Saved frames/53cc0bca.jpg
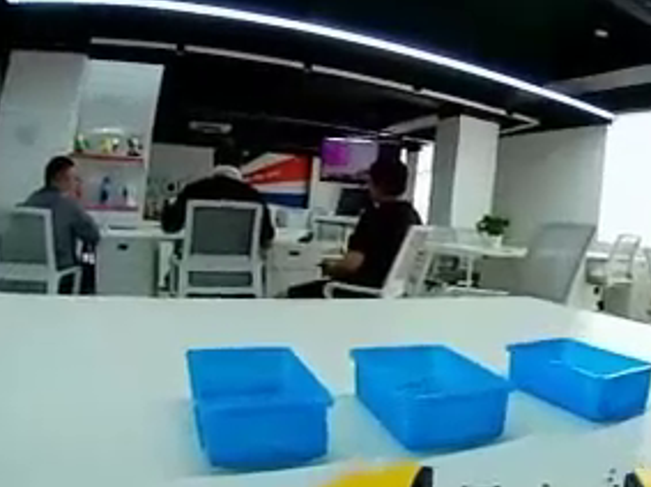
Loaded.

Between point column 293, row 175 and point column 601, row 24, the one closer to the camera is point column 601, row 24.
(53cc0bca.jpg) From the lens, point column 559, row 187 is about four hundred forty-nine centimetres away.
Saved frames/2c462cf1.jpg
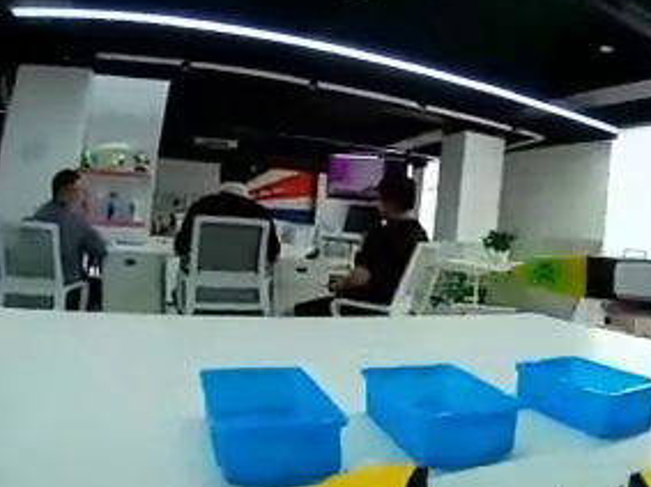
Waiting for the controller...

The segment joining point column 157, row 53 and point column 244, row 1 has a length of one hundred sixty-seven centimetres.
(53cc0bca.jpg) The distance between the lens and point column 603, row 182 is four hundred twenty centimetres.
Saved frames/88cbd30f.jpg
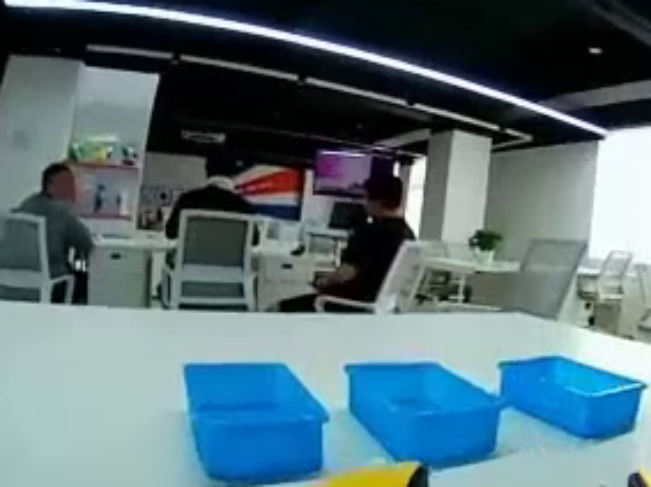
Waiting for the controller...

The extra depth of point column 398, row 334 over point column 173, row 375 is thirty-eight centimetres.
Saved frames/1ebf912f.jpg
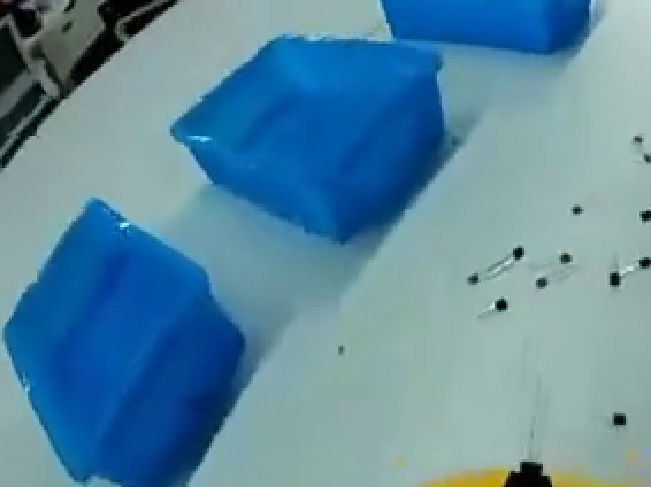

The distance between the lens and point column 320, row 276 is twenty-seven centimetres.
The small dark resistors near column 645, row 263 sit nineteen centimetres from the camera.
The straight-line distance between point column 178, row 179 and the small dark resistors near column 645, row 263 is thirty-six centimetres.
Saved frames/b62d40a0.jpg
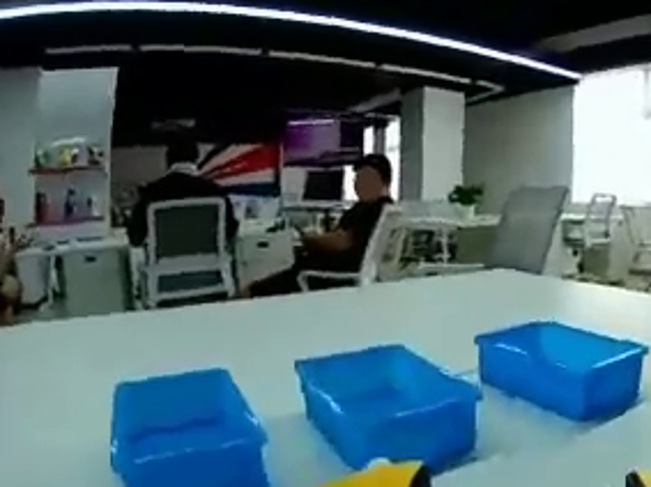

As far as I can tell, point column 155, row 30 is four hundred eleven centimetres from the camera.
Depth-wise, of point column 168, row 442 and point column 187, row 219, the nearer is point column 168, row 442.
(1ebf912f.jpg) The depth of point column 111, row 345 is thirty-one centimetres.
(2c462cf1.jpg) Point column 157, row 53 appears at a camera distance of four hundred forty-nine centimetres.
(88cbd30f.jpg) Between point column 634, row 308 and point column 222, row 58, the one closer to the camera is point column 634, row 308.
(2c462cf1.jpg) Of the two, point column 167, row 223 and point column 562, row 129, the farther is point column 167, row 223.
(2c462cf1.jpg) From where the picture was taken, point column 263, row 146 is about five hundred forty-three centimetres away.
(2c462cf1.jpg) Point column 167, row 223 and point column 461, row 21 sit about three hundred seventy centimetres from each other.
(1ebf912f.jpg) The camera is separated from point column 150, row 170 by forty-four centimetres.
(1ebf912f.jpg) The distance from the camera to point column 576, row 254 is twenty-one centimetres.
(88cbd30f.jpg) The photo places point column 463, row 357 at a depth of eighty-four centimetres.
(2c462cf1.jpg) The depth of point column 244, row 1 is three hundred twenty-six centimetres.
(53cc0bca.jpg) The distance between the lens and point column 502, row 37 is three hundred fifty-five centimetres.
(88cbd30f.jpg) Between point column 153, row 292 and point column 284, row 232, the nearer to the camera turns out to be point column 153, row 292.
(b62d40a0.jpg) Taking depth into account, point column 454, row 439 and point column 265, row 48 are four hundred sixty-nine centimetres apart.
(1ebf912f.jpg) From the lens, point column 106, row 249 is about thirty-four centimetres away.
